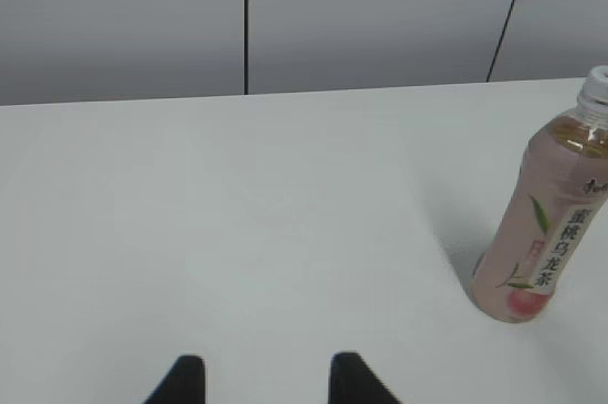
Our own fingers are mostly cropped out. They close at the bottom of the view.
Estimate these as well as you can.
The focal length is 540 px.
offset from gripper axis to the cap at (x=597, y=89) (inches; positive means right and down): [8, -1]
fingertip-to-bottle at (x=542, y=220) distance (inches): 14
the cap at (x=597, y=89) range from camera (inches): 14
